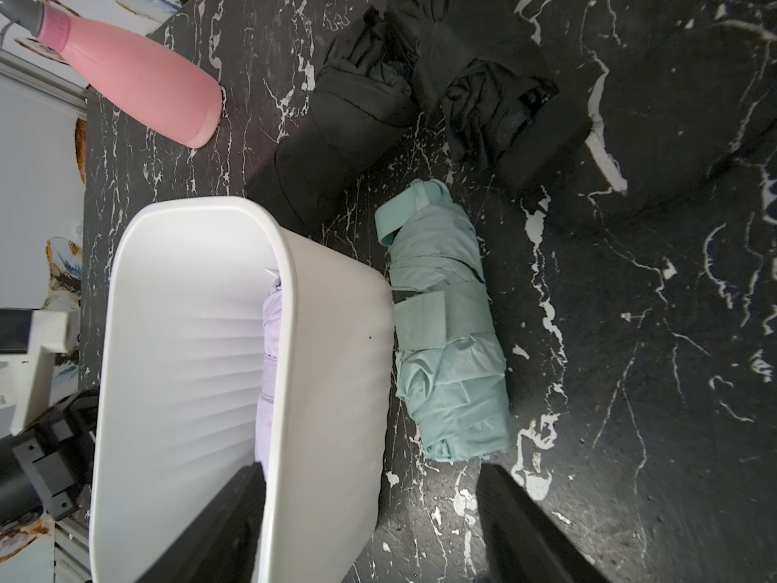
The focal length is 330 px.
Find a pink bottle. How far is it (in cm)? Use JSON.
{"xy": [150, 81], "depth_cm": 33.0}
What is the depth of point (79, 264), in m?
0.630
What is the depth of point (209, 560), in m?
0.065
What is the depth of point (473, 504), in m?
0.226
